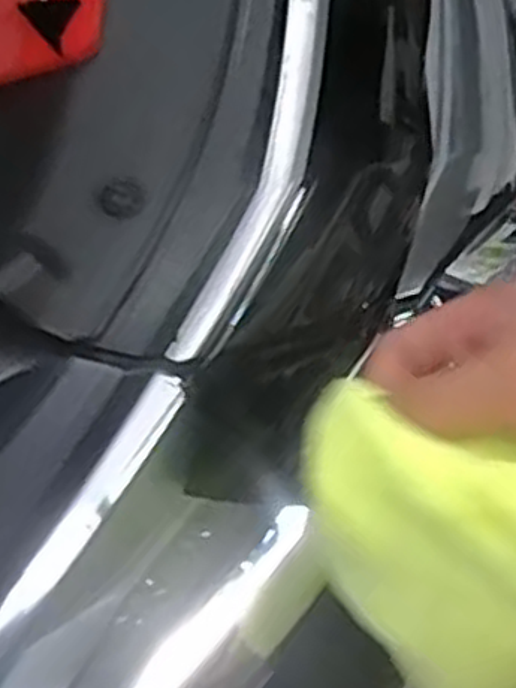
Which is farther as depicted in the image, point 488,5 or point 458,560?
point 488,5

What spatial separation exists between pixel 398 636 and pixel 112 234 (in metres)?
0.19

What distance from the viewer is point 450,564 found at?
1.011 feet

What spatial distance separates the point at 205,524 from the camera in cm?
41.8

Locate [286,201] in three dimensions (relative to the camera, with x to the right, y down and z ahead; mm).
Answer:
(12, -61, 424)

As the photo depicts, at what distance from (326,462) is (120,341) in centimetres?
10.4

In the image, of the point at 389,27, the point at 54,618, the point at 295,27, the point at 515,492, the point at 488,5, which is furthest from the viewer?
the point at 488,5

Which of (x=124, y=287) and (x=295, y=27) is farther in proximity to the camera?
(x=295, y=27)

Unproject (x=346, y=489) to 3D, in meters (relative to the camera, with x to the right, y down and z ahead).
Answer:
(0.029, 0.047, 0.318)

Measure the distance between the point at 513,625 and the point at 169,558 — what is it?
158 mm

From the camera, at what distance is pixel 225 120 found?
427 millimetres

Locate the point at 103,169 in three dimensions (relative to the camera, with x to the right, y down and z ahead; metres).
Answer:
(-0.062, -0.071, 0.404)

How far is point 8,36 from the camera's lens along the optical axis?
1.445 feet

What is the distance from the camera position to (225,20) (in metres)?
0.44

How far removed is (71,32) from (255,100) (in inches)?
3.29

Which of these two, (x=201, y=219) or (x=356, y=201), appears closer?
(x=201, y=219)

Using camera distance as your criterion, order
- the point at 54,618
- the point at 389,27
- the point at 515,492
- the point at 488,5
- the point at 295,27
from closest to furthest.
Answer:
the point at 515,492
the point at 54,618
the point at 295,27
the point at 389,27
the point at 488,5

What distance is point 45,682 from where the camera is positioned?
1.271 ft

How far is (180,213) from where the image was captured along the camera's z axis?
0.41 meters

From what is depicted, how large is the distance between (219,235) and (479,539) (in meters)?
0.17

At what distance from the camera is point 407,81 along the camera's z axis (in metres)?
0.50

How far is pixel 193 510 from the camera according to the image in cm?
40.3

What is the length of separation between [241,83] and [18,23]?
102mm
